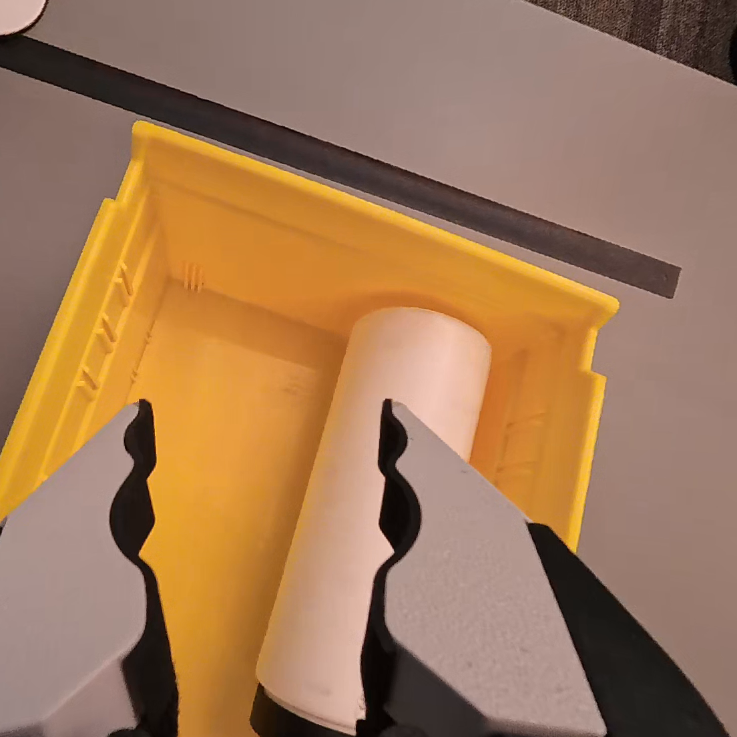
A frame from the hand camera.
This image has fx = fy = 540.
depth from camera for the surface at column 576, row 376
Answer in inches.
about 10.2 in
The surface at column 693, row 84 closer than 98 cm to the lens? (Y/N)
Y
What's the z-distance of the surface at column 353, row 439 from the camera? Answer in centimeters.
about 25.1 cm
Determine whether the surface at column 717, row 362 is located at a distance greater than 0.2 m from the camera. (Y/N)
Y
